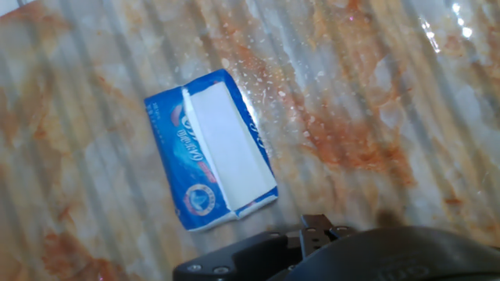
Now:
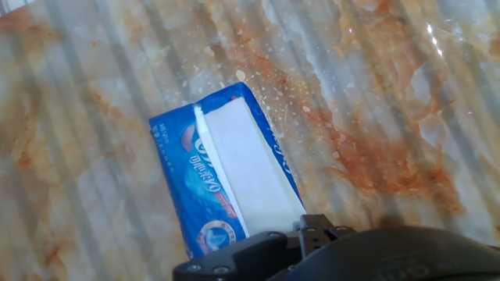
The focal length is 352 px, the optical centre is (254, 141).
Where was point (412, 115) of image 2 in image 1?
[374, 100]
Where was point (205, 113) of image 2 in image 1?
[191, 95]
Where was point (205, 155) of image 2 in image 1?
[190, 130]
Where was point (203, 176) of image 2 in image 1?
[188, 147]
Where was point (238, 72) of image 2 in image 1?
[223, 60]
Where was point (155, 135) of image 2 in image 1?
[149, 112]
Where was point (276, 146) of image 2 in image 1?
[251, 124]
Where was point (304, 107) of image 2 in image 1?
[280, 92]
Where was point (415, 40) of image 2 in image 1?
[379, 34]
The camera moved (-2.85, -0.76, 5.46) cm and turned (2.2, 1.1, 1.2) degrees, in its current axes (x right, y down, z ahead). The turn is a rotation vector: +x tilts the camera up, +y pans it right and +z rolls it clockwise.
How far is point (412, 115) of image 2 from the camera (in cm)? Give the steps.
Match in image 1: (374, 100)
Lens distortion: small
Without the rotation = (374, 100) rotated by (-2.2, -1.1, -1.2) degrees = (365, 111)
Shift in x = 365 - 412 = -47 px
Pixels from centre = 365 - 254 = 111 px
Depth = (focal length · move right - pixels from centre · move ahead) / shift = (352 · (-2.85) - 111 · 5.46) / (-47) = (-1003.2 - 606.06) / (-47) = -1609.26 / (-47) = 34.2 cm
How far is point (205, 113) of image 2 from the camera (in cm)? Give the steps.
Match in image 1: (191, 95)
Lens distortion: small
Without the rotation = (191, 95) rotated by (-2.2, -1.1, -1.2) degrees = (183, 110)
Shift in x = 183 - 205 = -22 px
Pixels from centre = 183 - 254 = -71 px
Depth = (focal length · move right - pixels from centre · move ahead) / shift = (352 · (-2.85) - (-71) · 5.46) / (-22) = (-1003.2 - (-387.66)) / (-22) = -615.54 / (-22) = 28.0 cm
